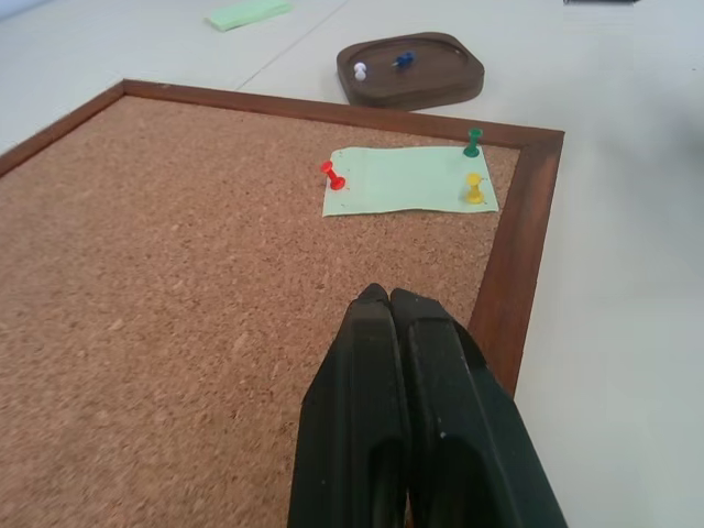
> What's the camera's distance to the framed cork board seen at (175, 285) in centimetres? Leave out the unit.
16.6
